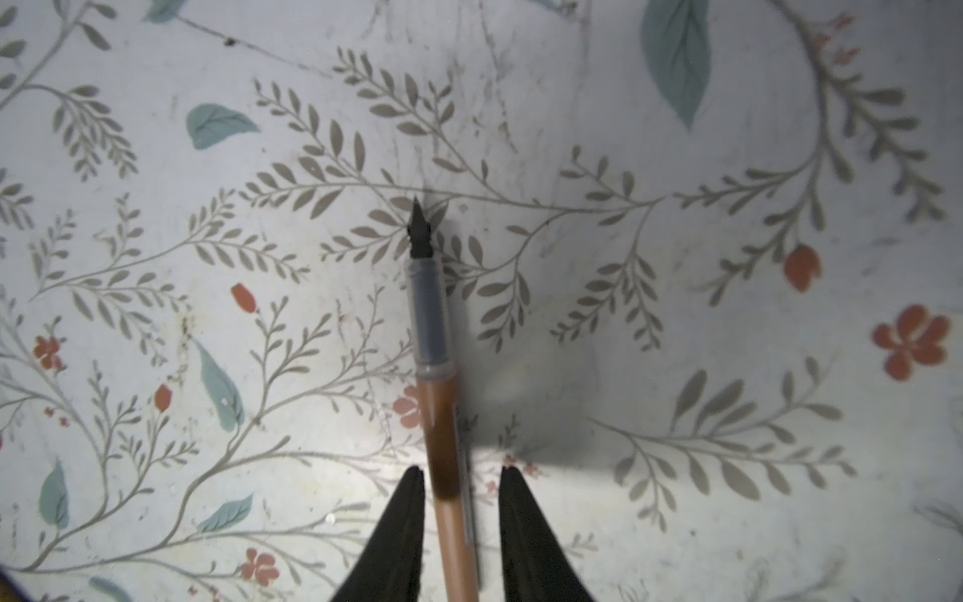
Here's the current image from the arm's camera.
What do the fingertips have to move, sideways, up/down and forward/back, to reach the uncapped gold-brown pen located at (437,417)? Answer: left 9 millimetres, up 15 millimetres, forward 10 millimetres
